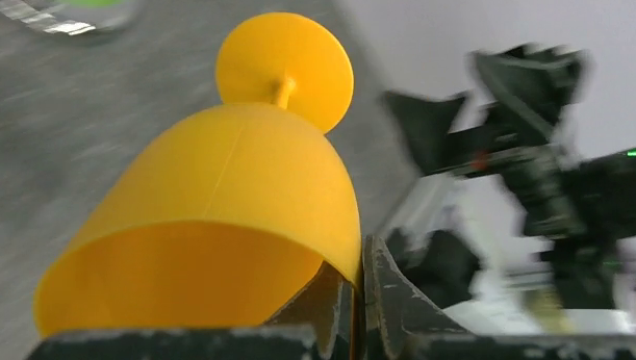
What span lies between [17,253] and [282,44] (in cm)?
26.9

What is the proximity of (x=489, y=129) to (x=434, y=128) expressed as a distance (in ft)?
0.154

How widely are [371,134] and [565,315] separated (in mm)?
372

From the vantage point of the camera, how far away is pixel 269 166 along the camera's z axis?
119 millimetres

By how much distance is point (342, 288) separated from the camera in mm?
96

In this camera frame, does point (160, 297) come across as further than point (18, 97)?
No

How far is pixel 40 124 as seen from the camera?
386 millimetres

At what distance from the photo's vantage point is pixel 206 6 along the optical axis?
1.729 ft

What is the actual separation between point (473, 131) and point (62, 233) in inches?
13.30

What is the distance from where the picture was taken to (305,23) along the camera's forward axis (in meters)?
0.224

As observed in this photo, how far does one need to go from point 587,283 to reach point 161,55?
463 millimetres

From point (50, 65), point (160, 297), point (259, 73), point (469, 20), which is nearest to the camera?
point (160, 297)

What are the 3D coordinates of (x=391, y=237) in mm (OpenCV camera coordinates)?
(108, 84, 642)

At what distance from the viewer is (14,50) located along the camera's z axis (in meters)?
0.388

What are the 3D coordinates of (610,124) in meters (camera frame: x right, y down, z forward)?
(0.426, -0.082, 0.610)

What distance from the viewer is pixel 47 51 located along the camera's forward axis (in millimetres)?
404

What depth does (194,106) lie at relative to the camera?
48.4 cm

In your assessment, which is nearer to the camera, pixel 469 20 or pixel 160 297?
pixel 160 297

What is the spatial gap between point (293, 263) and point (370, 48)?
629 millimetres

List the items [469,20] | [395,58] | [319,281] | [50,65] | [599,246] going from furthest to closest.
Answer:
[395,58] > [469,20] > [50,65] > [599,246] > [319,281]

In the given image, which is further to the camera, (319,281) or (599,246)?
(599,246)

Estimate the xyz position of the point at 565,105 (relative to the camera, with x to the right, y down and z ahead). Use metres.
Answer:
(0.184, -0.056, 0.315)

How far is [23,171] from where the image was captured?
37.1cm
